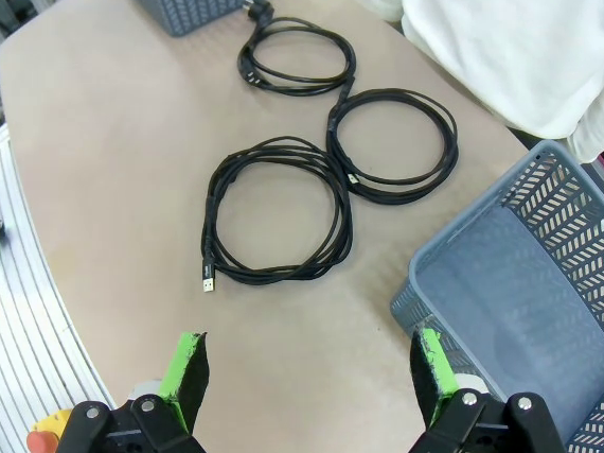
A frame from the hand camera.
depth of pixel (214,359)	37 centimetres.
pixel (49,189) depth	44 centimetres.
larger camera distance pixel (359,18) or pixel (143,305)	Pixel (359,18).
